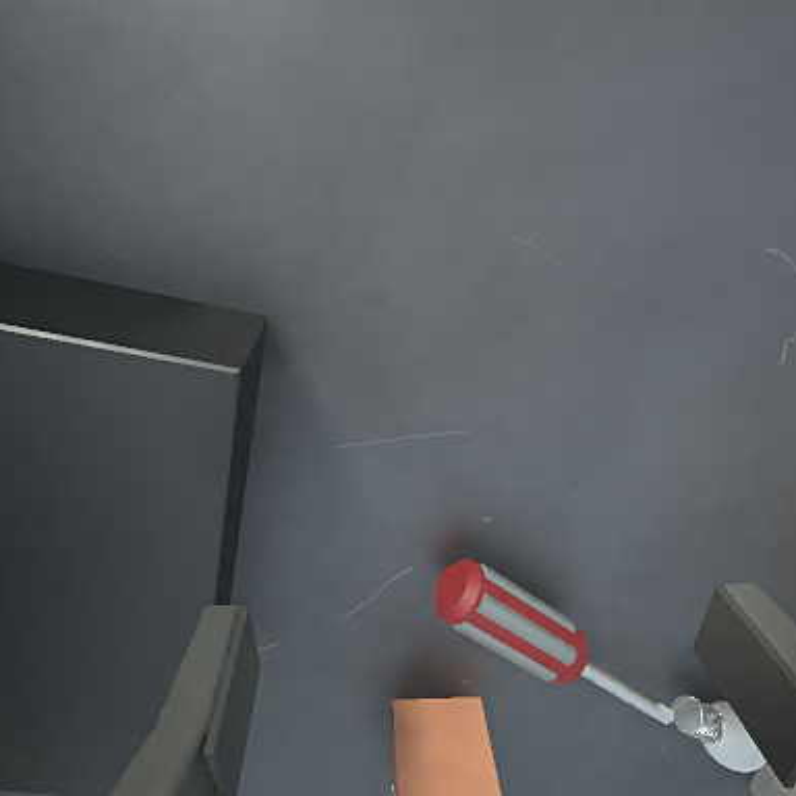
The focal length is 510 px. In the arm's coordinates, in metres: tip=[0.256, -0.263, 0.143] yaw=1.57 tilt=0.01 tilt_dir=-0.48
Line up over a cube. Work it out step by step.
Cube: pixel (442, 749)
Going straight down, the gripper lands at: (447, 487)
Gap right in the picture: about 0.000 m
Gap up in the picture: about -0.110 m
Picture right, in the arm's axes = (cos(yaw), sin(yaw)) = (cos(1.57), sin(1.57)) = (0.001, 1.000)
Picture up, in the arm's axes = (-sin(yaw), cos(yaw)) = (-1.000, 0.001)
Move = gap right * picture right + gap up * picture up = 0.000 * (0.001, 1.000) + (-0.110) * (-1.000, 0.001) = (0.110, 0.000) m
Goal = tip + move = (0.256, -0.263) + (0.110, 0.000) = (0.366, -0.263) m
Distance to move = sqrt(0.110^2 + 0.000^2) = 0.110 m
Lined up before moving (within 0.02 m)? 0.110 >= 0.02, so no
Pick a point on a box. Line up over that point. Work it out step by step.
Box: pixel (32, 513)
Going straight down, the gripper lands at: (447, 487)
Gap right in the picture: about -0.105 m
Gap up in the picture: about 0.025 m (measured in the arm's xy plane; from this camera angle, the point appears below the landing spot)
Picture right, in the arm's axes = (cos(yaw), sin(yaw)) = (cos(1.57), sin(1.57)) = (0.001, 1.000)
Picture up, in the arm's axes = (-sin(yaw), cos(yaw)) = (-1.000, 0.001)
Move = gap right * picture right + gap up * picture up = -0.105 * (0.001, 1.000) + 0.025 * (-1.000, 0.001) = (-0.025, -0.105) m
Goal = tip + move = (0.256, -0.263) + (-0.025, -0.105) = (0.231, -0.368) m
Distance to move = sqrt((-0.025)^2 + (-0.105)^2) = 0.108 m
Lined up before moving (within 0.02 m)? 0.108 >= 0.02, so no
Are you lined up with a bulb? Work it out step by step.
Bulb: pixel (718, 732)
Going straight down, the gripper lands at: (447, 487)
Gap right in the picture: about 0.110 m
Gap up in the picture: about -0.110 m
Picture right, in the arm's axes = (cos(yaw), sin(yaw)) = (cos(1.57), sin(1.57)) = (0.001, 1.000)
Picture up, in the arm's axes = (-sin(yaw), cos(yaw)) = (-1.000, 0.001)
Move = gap right * picture right + gap up * picture up = 0.110 * (0.001, 1.000) + (-0.110) * (-1.000, 0.001) = (0.110, 0.110) m
Goal = tip + move = (0.256, -0.263) + (0.110, 0.110) = (0.366, -0.153) m
Distance to move = sqrt(0.110^2 + 0.110^2) = 0.156 m
Lined up (within 0.02 m)? 0.156 >= 0.02, so no
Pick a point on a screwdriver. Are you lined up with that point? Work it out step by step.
Screwdriver: pixel (527, 633)
Going straight down, the gripper lands at: (447, 487)
Gap right in the picture: about 0.025 m
Gap up in the picture: about -0.043 m
Picture right, in the arm's axes = (cos(yaw), sin(yaw)) = (cos(1.57), sin(1.57)) = (0.001, 1.000)
Picture up, in the arm's axes = (-sin(yaw), cos(yaw)) = (-1.000, 0.001)
Move = gap right * picture right + gap up * picture up = 0.025 * (0.001, 1.000) + (-0.043) * (-1.000, 0.001) = (0.043, 0.025) m
Goal = tip + move = (0.256, -0.263) + (0.043, 0.025) = (0.299, -0.238) m
Distance to move = sqrt(0.043^2 + 0.025^2) = 0.050 m
Lined up (within 0.02 m)? 0.050 >= 0.02, so no
